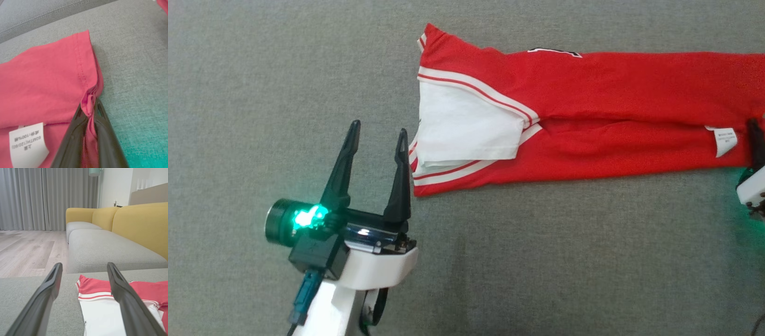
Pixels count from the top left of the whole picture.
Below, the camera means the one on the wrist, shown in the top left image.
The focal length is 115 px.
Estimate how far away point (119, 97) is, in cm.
9.9
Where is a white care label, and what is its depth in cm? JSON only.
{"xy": [28, 143], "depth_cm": 8.1}
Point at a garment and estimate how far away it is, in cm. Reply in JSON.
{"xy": [32, 77], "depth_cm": 12.2}
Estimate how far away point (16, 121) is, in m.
0.104
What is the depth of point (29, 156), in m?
0.080
